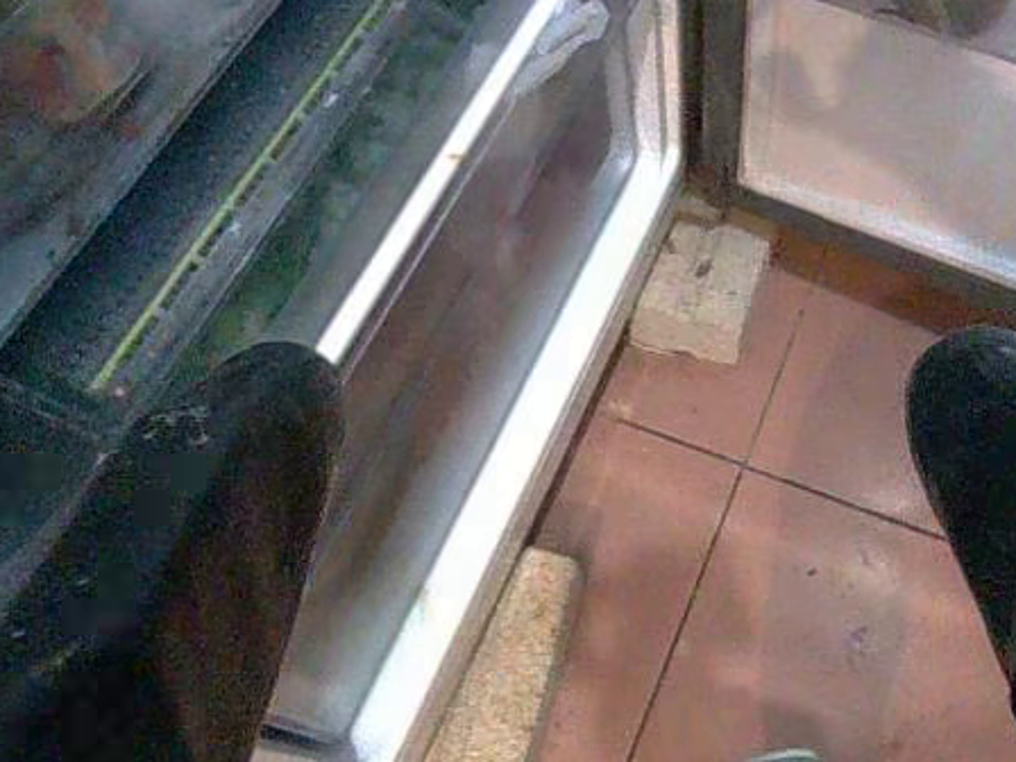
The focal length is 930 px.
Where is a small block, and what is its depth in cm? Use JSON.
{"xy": [699, 291], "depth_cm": 74.9}
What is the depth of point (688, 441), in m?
0.752
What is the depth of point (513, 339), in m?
0.613
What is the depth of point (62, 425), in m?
0.363
